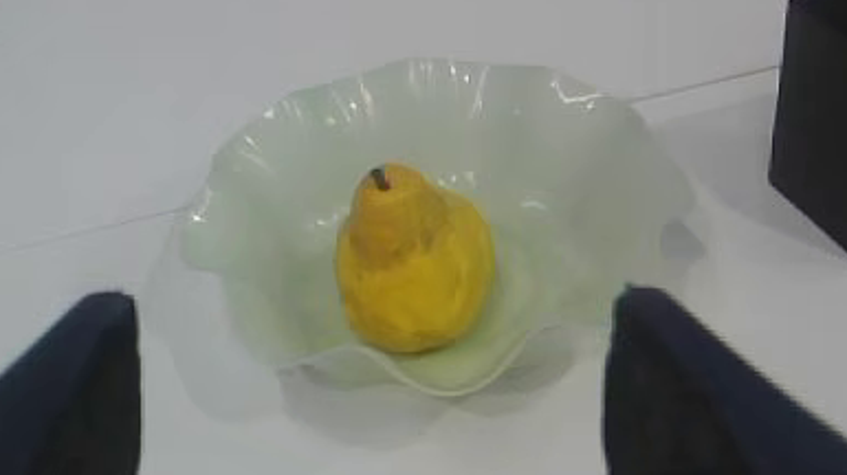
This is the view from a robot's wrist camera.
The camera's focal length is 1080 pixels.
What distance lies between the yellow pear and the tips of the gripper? 0.316 m
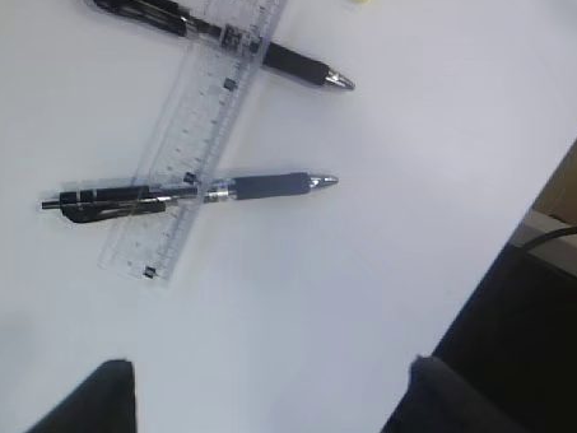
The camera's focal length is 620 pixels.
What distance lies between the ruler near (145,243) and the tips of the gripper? 0.207 m
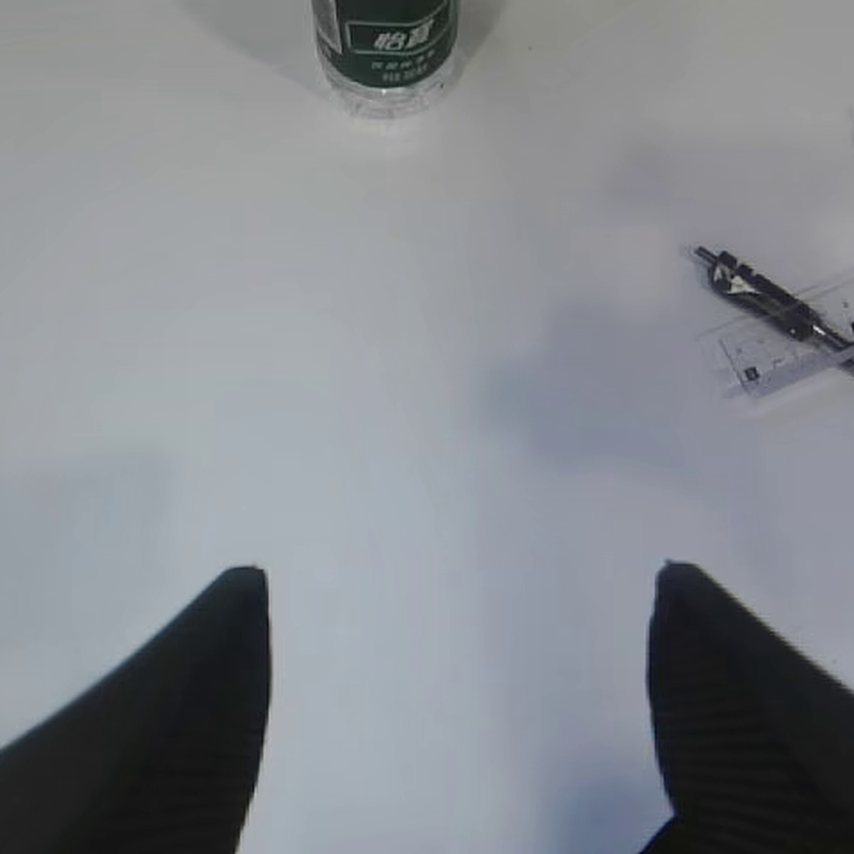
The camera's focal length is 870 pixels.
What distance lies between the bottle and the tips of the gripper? 0.280 m
